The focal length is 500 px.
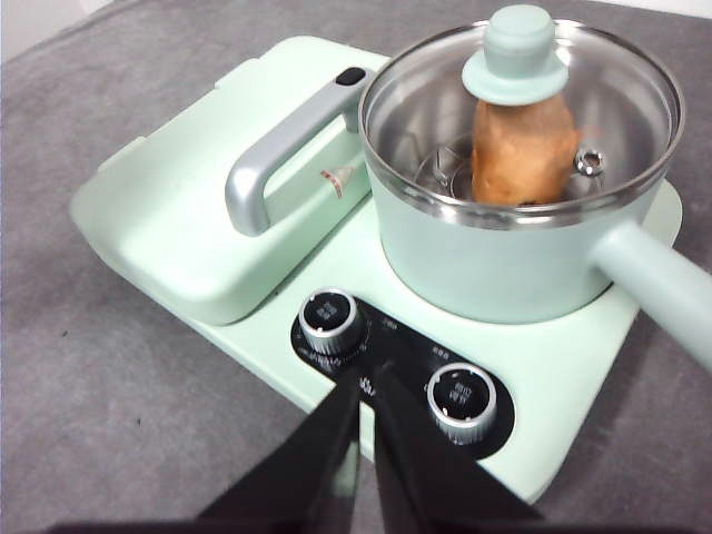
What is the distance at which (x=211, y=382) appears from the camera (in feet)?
1.133

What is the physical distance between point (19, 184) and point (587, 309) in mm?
548

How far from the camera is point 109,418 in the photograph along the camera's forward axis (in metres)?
0.338

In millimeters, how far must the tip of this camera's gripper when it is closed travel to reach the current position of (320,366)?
160

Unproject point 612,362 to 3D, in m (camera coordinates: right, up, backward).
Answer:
(0.127, -0.050, -0.260)

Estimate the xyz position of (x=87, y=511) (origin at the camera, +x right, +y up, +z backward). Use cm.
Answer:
(-16.7, -14.8, -30.2)

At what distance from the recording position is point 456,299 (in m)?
0.275

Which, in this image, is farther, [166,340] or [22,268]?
[22,268]

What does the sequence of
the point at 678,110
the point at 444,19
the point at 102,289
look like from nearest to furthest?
the point at 678,110
the point at 102,289
the point at 444,19

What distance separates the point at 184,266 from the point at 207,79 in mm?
381

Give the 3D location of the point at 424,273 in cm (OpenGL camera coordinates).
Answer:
(3.3, -0.4, -27.6)

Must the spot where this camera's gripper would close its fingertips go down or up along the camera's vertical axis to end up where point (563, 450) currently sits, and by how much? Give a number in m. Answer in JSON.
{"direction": "down", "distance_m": 0.057}

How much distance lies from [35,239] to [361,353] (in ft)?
1.173

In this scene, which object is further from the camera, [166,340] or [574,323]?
[166,340]

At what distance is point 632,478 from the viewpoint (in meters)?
0.274

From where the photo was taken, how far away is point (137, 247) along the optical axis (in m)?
0.313

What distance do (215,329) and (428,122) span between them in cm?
18.4

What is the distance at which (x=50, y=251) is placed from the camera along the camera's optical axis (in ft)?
1.472

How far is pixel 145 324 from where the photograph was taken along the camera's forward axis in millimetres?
383

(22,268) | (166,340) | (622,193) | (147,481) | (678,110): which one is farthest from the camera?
(22,268)

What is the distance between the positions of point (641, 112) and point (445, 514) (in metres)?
0.257

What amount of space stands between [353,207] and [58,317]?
0.830 feet

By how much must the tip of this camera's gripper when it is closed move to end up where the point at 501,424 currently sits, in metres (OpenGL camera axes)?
(0.065, -0.048, -0.122)

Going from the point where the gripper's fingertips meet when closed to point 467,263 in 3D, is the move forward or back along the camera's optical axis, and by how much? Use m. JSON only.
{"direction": "forward", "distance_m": 0.122}

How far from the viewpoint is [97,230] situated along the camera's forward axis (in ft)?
1.083

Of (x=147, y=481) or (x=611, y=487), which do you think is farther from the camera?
(x=147, y=481)

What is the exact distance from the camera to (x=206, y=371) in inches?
13.82
